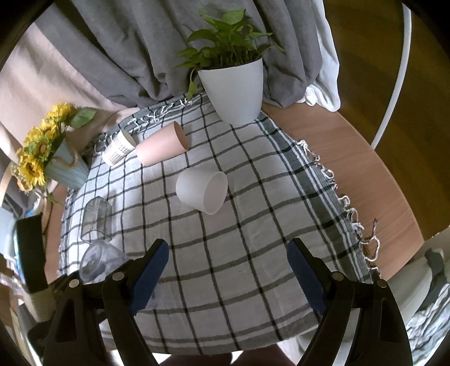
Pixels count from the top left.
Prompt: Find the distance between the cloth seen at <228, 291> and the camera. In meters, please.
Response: 0.220 m

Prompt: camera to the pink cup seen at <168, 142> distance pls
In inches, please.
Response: 13.0 in

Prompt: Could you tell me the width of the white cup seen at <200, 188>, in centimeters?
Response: 8.3 cm

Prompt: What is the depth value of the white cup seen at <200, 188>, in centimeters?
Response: 24.3 cm

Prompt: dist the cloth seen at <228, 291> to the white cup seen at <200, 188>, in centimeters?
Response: 15.3 cm

